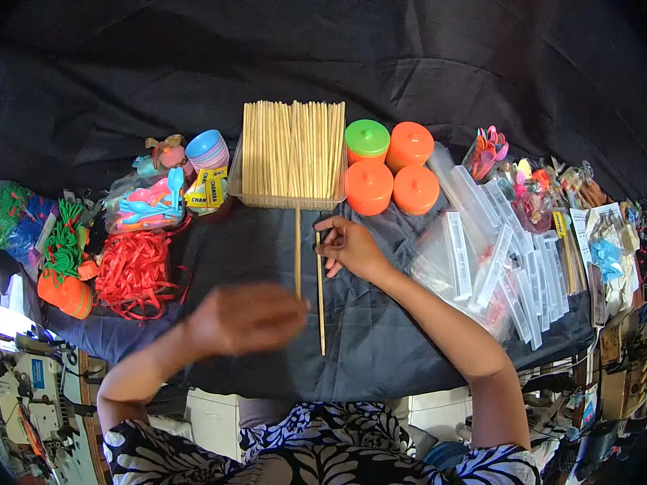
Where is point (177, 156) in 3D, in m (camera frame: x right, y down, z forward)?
(-0.291, -0.173, 0.417)

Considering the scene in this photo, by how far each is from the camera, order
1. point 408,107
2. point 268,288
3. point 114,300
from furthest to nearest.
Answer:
point 408,107 > point 114,300 > point 268,288

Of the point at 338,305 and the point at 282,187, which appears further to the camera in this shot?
the point at 282,187

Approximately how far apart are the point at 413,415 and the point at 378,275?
3.260ft

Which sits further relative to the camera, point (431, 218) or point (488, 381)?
point (431, 218)

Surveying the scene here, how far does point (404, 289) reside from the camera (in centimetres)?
31.8

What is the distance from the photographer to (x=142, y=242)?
337 mm

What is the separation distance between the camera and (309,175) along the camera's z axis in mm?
411

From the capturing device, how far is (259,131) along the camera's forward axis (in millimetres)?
402

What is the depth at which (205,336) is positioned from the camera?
217 mm

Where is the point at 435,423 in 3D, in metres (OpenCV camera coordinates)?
(0.516, 0.818, 0.829)

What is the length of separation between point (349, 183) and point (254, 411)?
47.5 centimetres

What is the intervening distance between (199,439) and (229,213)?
112.5 cm

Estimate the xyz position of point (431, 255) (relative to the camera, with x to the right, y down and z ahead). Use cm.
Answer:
(18.1, 2.1, 39.2)

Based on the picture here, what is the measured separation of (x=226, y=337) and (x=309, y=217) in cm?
27.6

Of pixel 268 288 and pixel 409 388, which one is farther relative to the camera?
pixel 409 388

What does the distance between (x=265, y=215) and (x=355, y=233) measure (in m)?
0.17

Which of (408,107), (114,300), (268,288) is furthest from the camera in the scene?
(408,107)

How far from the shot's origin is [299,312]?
227 millimetres

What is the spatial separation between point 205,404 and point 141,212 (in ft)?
3.06

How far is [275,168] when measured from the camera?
1.332ft

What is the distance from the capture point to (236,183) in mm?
413

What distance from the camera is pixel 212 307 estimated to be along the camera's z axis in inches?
8.48
